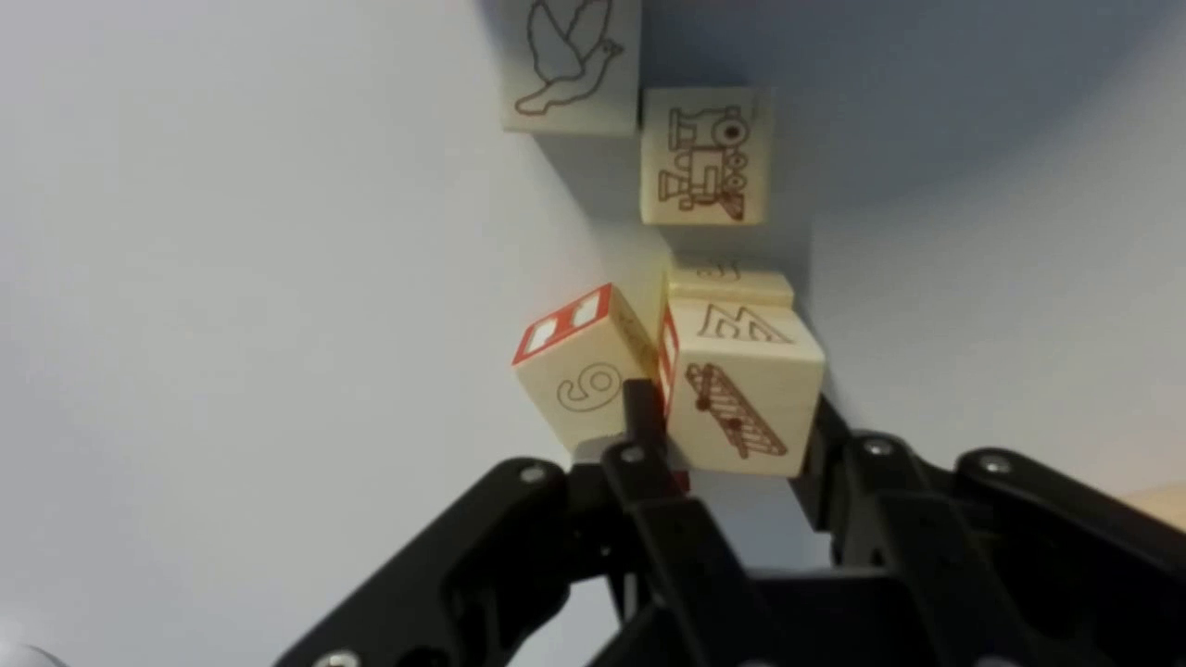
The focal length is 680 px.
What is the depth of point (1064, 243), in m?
0.183
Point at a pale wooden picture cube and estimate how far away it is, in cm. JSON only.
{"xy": [706, 123], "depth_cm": 15.0}
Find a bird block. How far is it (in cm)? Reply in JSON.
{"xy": [570, 38], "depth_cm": 14.4}
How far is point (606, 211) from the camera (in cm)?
18.7
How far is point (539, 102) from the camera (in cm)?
14.9
